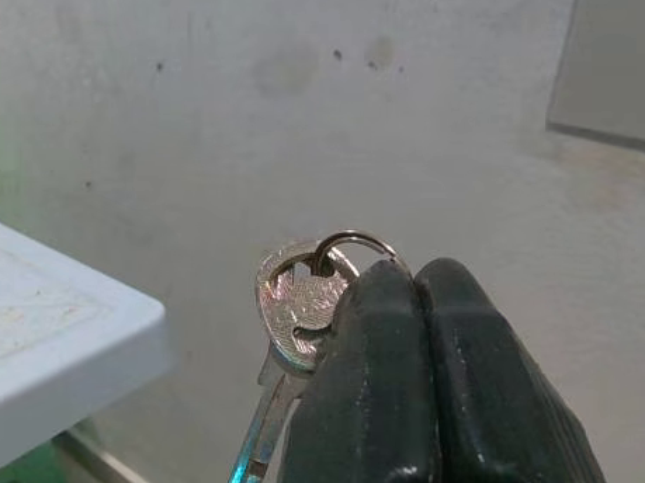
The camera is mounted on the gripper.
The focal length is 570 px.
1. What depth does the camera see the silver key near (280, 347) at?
10.1 cm.
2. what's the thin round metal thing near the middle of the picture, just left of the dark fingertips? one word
ring
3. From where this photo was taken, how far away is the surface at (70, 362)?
33.1 cm.
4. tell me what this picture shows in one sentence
dark gripper fingers are holding a silver key on a metal ring in front of a plain grey surface, with the corner of something white on the left.
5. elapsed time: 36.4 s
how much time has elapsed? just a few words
36.4 seconds
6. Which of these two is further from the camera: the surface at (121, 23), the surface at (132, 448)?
The surface at (132, 448).
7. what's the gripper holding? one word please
key
